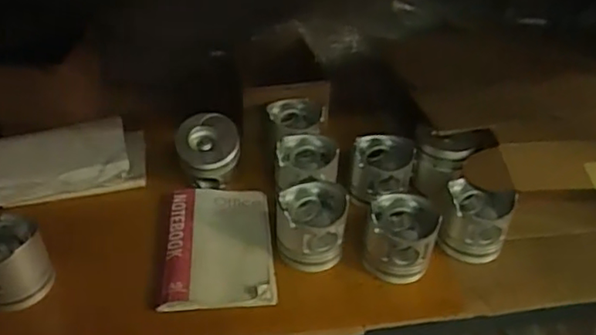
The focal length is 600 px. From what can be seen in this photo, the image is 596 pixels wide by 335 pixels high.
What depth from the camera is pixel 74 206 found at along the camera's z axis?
867 mm

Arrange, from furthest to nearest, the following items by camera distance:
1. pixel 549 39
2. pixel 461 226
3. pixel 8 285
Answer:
pixel 549 39 → pixel 461 226 → pixel 8 285

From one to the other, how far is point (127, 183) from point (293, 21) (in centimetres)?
41.3

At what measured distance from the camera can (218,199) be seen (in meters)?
0.860

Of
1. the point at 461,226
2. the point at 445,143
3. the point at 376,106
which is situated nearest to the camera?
the point at 461,226

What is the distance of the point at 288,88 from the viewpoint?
0.952m

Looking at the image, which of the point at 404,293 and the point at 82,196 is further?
the point at 82,196

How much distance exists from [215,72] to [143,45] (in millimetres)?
146

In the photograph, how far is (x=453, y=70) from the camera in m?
1.038

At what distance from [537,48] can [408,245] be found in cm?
71.8

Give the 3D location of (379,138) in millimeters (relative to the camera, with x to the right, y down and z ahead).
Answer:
(121, -43, 894)

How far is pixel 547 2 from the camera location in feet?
3.878

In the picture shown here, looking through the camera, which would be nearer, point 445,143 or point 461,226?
point 461,226

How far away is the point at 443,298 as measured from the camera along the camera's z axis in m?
0.760

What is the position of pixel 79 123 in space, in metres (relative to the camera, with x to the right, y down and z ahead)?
(-0.349, -0.071, 0.966)

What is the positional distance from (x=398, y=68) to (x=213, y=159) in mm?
382

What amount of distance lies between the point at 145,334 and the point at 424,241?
0.349 m

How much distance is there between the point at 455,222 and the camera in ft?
2.590

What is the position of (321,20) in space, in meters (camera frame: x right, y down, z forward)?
(0.042, -0.264, 1.082)

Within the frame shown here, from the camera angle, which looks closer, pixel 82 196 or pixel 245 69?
pixel 82 196

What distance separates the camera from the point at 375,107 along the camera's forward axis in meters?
1.108

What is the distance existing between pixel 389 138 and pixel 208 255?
1.047ft

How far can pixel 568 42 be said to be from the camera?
4.160 ft
